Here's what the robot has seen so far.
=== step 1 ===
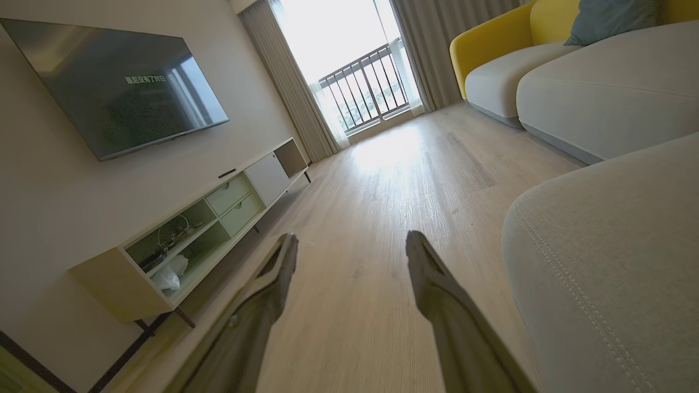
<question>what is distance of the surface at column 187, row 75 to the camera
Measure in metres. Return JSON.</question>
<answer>{"estimate_m": 2.05}</answer>
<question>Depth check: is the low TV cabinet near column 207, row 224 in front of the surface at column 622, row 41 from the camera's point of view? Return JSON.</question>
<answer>{"estimate": false}</answer>
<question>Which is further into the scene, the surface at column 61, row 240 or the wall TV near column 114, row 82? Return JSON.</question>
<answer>{"estimate": "wall TV near column 114, row 82"}</answer>
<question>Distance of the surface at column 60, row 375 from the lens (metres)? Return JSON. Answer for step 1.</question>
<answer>{"estimate_m": 1.01}</answer>
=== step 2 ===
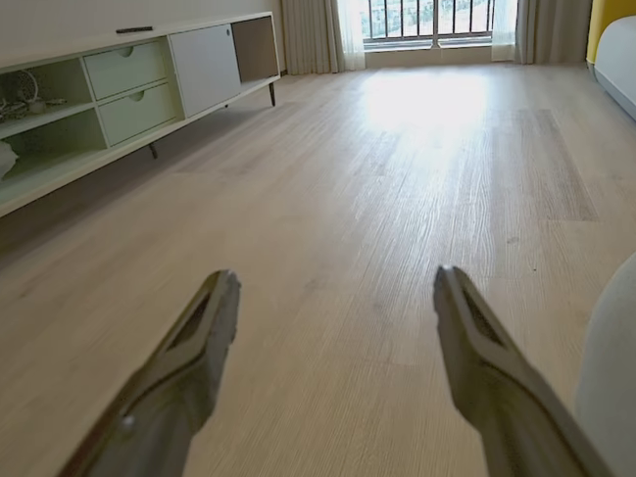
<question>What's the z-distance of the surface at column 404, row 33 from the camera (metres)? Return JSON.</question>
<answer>{"estimate_m": 3.51}</answer>
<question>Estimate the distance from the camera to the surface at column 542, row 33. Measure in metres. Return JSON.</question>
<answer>{"estimate_m": 3.07}</answer>
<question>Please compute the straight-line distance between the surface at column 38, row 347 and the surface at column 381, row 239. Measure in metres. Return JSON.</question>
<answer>{"estimate_m": 0.78}</answer>
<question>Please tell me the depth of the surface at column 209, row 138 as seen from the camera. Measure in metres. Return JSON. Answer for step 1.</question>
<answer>{"estimate_m": 2.16}</answer>
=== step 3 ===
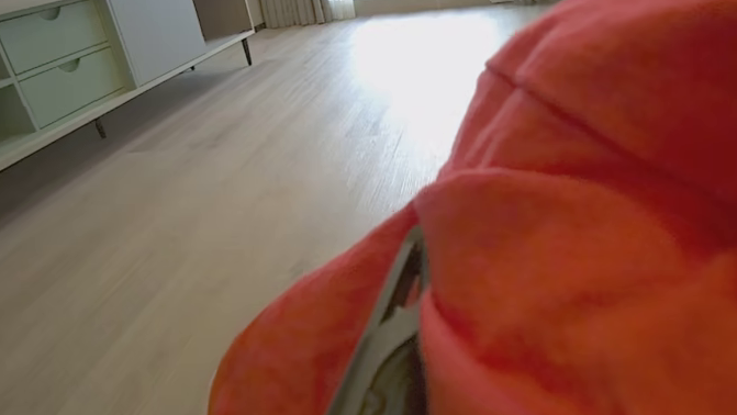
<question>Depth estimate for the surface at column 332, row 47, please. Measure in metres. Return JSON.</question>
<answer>{"estimate_m": 2.81}</answer>
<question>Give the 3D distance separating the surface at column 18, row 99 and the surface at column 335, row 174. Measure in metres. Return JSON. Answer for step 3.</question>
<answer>{"estimate_m": 0.83}</answer>
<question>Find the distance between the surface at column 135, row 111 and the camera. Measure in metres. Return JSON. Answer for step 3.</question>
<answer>{"estimate_m": 2.23}</answer>
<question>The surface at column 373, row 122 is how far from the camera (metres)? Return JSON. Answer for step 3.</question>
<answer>{"estimate_m": 1.72}</answer>
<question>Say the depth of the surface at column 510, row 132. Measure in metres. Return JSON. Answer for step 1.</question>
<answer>{"estimate_m": 1.64}</answer>
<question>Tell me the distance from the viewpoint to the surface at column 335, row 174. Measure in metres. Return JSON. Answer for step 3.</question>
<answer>{"estimate_m": 1.43}</answer>
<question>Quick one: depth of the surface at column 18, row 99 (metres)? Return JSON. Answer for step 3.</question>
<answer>{"estimate_m": 1.49}</answer>
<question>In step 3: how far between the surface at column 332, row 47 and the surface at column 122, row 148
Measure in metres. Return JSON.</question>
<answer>{"estimate_m": 1.28}</answer>
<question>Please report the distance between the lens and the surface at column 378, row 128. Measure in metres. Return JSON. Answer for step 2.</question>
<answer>{"estimate_m": 2.09}</answer>
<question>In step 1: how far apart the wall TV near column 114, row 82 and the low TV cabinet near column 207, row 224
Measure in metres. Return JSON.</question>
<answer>{"estimate_m": 0.99}</answer>
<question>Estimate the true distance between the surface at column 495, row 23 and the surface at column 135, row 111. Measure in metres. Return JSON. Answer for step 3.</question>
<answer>{"estimate_m": 1.76}</answer>
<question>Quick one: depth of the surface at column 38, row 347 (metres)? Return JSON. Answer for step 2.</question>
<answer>{"estimate_m": 1.00}</answer>
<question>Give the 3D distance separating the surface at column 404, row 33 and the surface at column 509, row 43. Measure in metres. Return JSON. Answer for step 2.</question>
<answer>{"estimate_m": 0.76}</answer>
